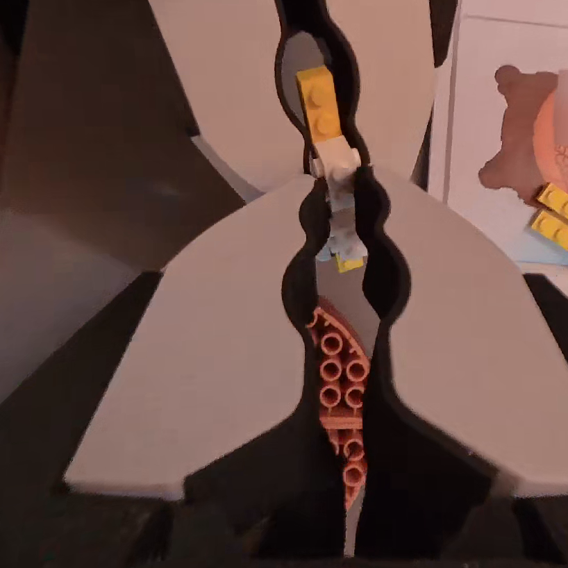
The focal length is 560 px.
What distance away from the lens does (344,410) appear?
181 mm

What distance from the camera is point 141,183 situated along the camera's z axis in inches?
9.06

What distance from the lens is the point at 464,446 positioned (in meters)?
0.067

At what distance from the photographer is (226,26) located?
122mm

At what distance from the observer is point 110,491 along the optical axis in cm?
6.9

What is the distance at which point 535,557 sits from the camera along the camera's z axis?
0.200ft

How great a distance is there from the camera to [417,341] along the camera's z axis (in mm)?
80

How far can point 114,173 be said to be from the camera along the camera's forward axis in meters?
0.231

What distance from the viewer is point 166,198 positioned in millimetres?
230
